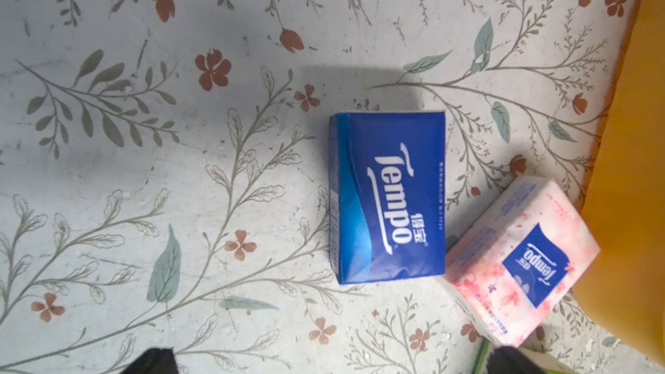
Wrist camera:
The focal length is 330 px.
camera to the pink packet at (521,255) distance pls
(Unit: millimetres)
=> 166 millimetres
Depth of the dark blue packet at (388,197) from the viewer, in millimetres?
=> 149 millimetres
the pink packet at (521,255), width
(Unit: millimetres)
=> 73 millimetres
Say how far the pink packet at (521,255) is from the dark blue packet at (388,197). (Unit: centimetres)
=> 7.6 centimetres
